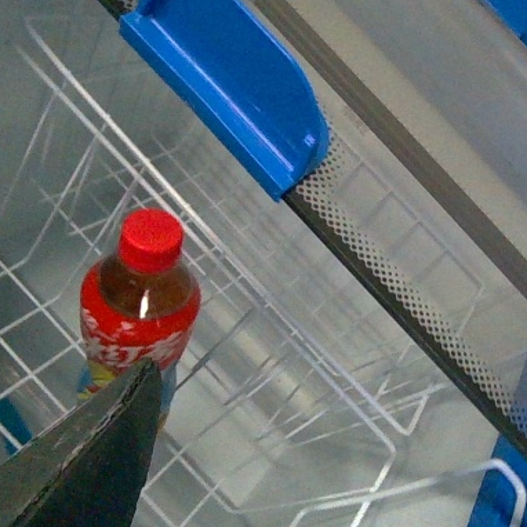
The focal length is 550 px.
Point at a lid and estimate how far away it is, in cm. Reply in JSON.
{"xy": [151, 239], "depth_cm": 26.4}
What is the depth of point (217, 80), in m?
0.192
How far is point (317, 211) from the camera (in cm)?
19.7
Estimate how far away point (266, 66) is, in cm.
18.2
